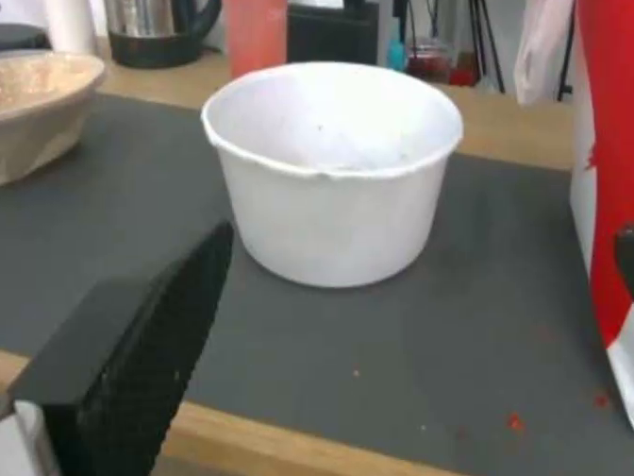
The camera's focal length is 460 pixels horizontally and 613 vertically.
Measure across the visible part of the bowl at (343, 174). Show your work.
Physical span ≈ 17.8 cm
Edges: (224, 174), (443, 174)
Span in pixels = 443 - 224 = 219 px
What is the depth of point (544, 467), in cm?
27.3
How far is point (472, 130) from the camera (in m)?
0.685
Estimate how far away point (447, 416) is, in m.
0.297
